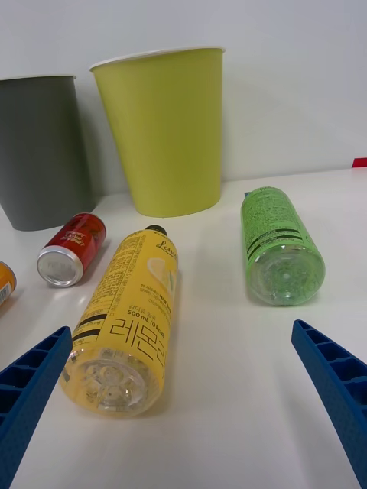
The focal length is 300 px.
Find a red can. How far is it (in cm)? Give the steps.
Pixel: (68, 255)
Edge pixels: (53, 237), (91, 261)
Apparent span = √((91 − 53)² + (261 − 237)²) = 45 px
Real span ≈ 5.1 cm
Distance = focal length × real span / apparent span = 300 × 5.1 / 45 = 34.0 cm
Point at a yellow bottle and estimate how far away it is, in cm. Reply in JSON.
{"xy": [118, 354], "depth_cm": 16.6}
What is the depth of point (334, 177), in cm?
56.6
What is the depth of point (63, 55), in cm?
52.6
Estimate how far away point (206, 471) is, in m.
0.159
